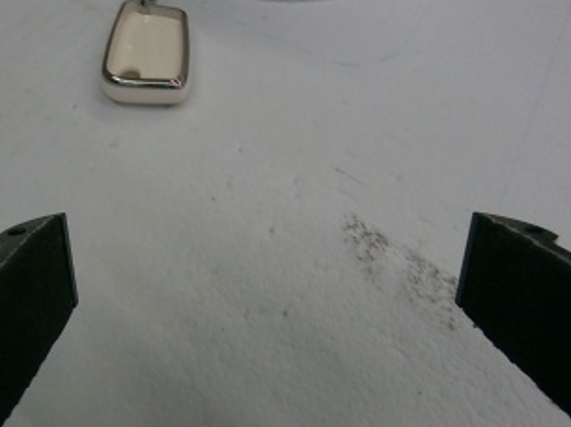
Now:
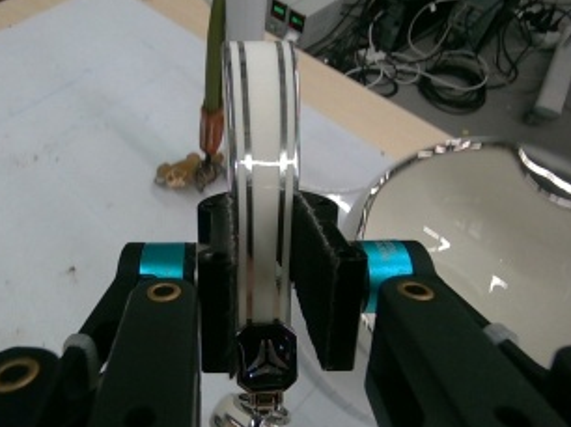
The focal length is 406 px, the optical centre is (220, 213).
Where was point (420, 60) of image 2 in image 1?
out of view
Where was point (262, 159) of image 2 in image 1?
out of view
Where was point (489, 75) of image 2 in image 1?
out of view
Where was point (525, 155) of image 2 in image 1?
out of view
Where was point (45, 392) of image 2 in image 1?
on the gripper
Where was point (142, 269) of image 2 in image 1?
on the gripper
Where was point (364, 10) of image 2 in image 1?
out of view
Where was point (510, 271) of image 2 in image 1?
out of view
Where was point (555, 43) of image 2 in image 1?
out of view
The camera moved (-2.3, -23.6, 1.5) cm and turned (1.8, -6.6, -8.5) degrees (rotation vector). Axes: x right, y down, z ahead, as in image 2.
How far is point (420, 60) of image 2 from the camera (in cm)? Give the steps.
In image 1: out of view, so can't triangulate
Estimated depth ≈ 134.7 cm
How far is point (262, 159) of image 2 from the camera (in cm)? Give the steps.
In image 1: out of view, so can't triangulate
Estimated depth ≈ 9.5 cm
